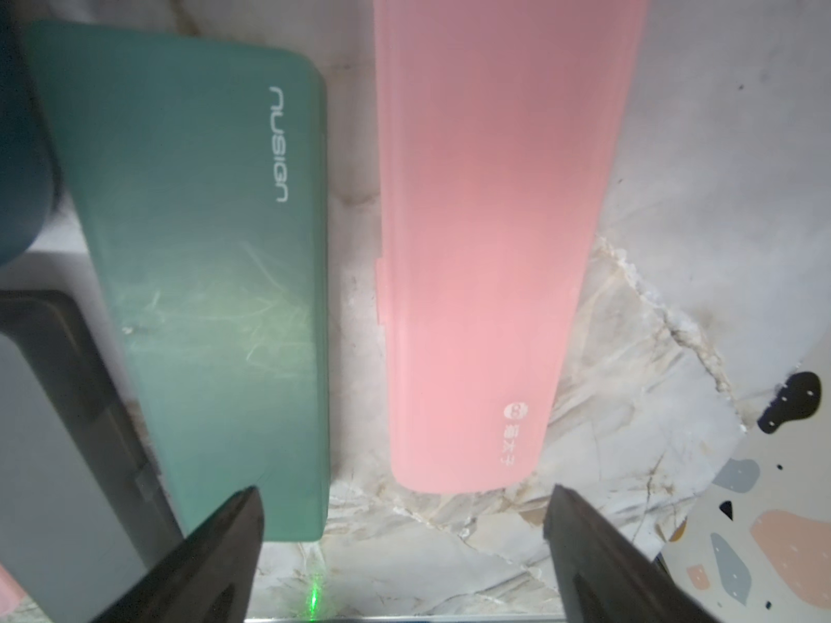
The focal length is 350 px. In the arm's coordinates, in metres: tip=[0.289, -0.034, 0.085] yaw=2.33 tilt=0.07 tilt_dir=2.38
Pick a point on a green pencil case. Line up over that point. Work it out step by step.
Green pencil case: at (187, 126)
Spot straight below the gripper: (399, 378)
Error right in the image ~ -0.057 m
Error up in the image ~ 0.087 m
Image right, in the arm's axes = (cos(yaw), sin(yaw)) = (cos(2.33), sin(2.33)) = (-0.688, 0.725)
Image up, in the arm's axes = (-sin(yaw), cos(yaw)) = (-0.725, -0.688)
Move = error right * image right + error up * image up = -0.057 * (-0.688, 0.725) + 0.087 * (-0.725, -0.688) = (-0.024, -0.101) m
Target = tip + move = (0.289, -0.034) + (-0.024, -0.101) = (0.265, -0.135) m
Length of the move = sqrt((-0.024)**2 + (-0.101)**2) = 0.104 m
Lined up already (within 0.02 m)? 0.104 >= 0.02, so no
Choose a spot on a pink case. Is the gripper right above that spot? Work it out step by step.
Pink case: at (502, 79)
Spot straight below the gripper: (399, 378)
Error right in the image ~ 0.029 m
Error up in the image ~ 0.098 m
Image right, in the arm's axes = (cos(yaw), sin(yaw)) = (cos(2.33), sin(2.33)) = (-0.688, 0.725)
Image up, in the arm's axes = (-sin(yaw), cos(yaw)) = (-0.725, -0.688)
Move = error right * image right + error up * image up = 0.029 * (-0.688, 0.725) + 0.098 * (-0.725, -0.688) = (-0.091, -0.046) m
Target = tip + move = (0.289, -0.034) + (-0.091, -0.046) = (0.198, -0.080) m
Length of the move = sqrt((-0.091)**2 + (-0.046)**2) = 0.102 m
Lined up (within 0.02 m)? 0.102 >= 0.02, so no
